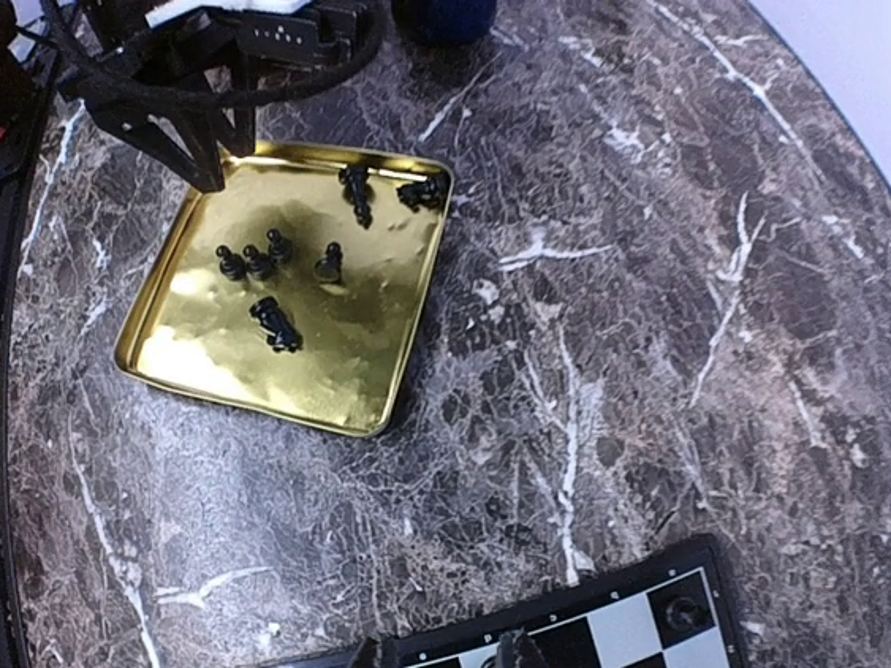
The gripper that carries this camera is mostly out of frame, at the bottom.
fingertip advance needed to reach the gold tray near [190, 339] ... 21.5 cm.
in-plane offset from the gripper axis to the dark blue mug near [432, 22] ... 1.1 cm left; 17.9 cm up.
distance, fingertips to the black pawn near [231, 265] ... 27.3 cm.
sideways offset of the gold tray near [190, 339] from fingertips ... 15.1 cm left.
